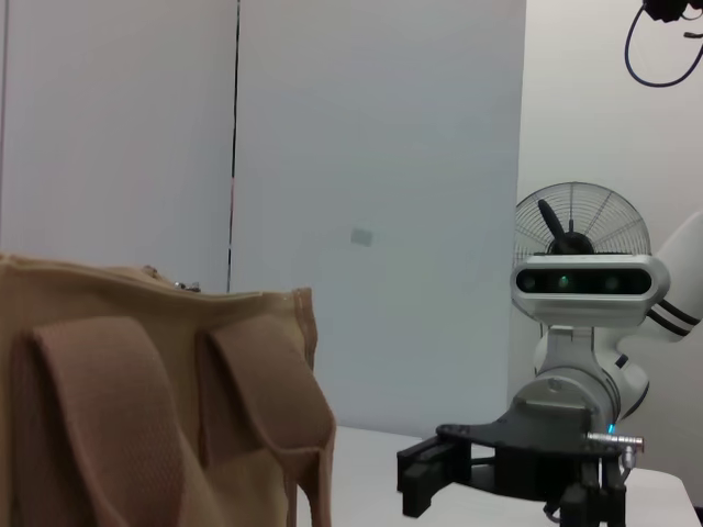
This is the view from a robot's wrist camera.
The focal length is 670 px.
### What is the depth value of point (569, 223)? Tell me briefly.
Estimated at 2.79 m.

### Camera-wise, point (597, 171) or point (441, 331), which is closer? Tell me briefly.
Pretty sure it's point (441, 331).

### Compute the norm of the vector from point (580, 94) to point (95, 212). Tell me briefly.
Around 2.37 m, point to point.

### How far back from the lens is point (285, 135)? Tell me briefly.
0.99 m from the camera.

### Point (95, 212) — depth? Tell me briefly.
Roughly 0.74 m from the viewpoint.

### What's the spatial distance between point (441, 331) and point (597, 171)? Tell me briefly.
Just about 2.02 m.

